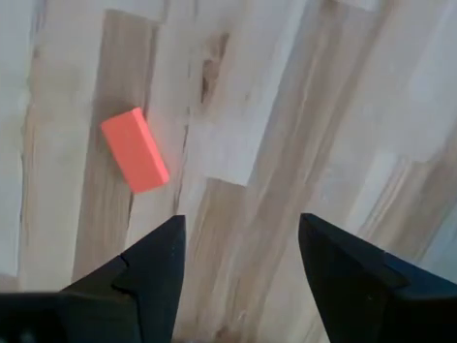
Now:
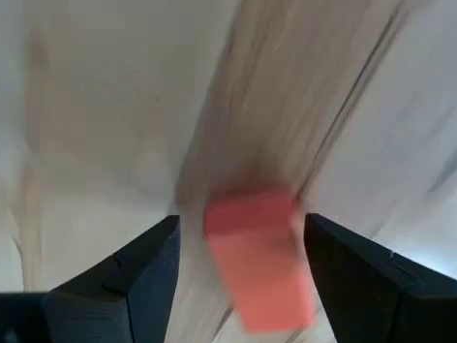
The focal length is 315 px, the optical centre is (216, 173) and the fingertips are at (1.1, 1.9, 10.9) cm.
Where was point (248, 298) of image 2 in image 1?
[131, 170]
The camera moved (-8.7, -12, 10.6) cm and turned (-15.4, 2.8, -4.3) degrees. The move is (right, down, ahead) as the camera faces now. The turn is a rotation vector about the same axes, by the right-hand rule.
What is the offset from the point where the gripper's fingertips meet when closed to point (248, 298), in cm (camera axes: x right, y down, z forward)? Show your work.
Match in image 1: (131, 170)
Lens distortion: small
With the camera's turn undone = (131, 170) rotated by (15.4, -2.8, 4.3) degrees = (114, 75)
Disparity in y = 75 − 298 = -223 px
Pixels from centre = 75 − 173 = -98 px
Depth = (focal length × move down − pixels from centre × move ahead) / disparity = (315 × (-12) − (-98) × 10.6) / (-223) = (-3780 − (-1038.8)) / (-223) = -2741.2 / (-223) = 12.3 cm
Right of the camera = (x − centre x) × depth / focal length = (248 − 216) × 12.3 / 315 = 1.2 cm
Down from the camera = (y − centre y) × depth / focal length = (298 − 173) × 12.3 / 315 = 4.9 cm
Offset = (right, down, depth) − fingertips = (1.2, 4.9, 12.3) − (1.1, 1.9, 10.9) = (0.1, 3.0, 1.4) cm
Between the fingers? no
